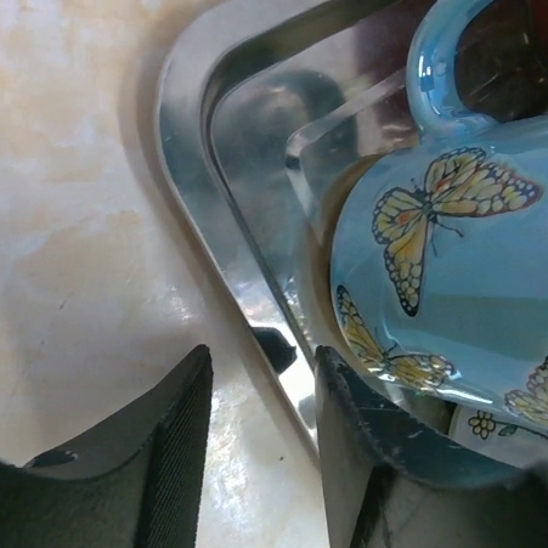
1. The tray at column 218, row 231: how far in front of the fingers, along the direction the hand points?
0.03 meters
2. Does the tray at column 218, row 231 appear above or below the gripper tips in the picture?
Above
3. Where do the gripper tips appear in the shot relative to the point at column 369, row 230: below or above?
Below
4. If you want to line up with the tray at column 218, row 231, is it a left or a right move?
Left
